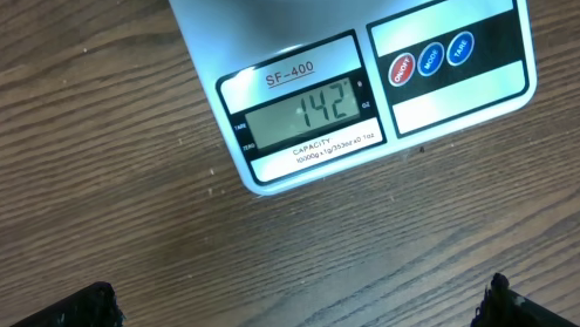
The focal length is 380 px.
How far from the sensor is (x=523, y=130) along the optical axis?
0.198m

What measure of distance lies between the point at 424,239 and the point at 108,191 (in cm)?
17.6

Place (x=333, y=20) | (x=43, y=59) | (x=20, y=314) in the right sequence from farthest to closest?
(x=20, y=314)
(x=43, y=59)
(x=333, y=20)

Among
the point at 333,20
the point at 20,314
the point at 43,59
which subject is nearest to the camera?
the point at 333,20

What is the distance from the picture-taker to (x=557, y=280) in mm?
212

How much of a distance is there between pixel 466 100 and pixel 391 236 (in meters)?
0.082

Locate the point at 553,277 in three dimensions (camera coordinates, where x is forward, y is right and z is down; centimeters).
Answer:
(21.2, 15.4, 6.6)

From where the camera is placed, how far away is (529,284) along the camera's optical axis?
213mm

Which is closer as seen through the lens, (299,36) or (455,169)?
(299,36)

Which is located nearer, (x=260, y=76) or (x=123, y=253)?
(x=260, y=76)

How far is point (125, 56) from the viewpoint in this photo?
197mm

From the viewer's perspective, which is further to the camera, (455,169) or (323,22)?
(455,169)

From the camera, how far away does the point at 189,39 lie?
17.3 centimetres

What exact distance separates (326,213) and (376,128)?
0.056m

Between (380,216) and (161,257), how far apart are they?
124mm

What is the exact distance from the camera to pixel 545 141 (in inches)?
7.83

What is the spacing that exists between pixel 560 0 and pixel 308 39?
13.3 cm

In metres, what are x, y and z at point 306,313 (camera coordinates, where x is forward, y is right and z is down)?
(0.219, 0.010, 0.087)

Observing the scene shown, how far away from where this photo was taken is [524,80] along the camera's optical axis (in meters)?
0.178

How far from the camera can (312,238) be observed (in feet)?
0.693

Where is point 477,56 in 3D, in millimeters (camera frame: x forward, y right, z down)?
(175, 88, -50)

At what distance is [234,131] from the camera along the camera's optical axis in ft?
0.604

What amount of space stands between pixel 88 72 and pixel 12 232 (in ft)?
0.328
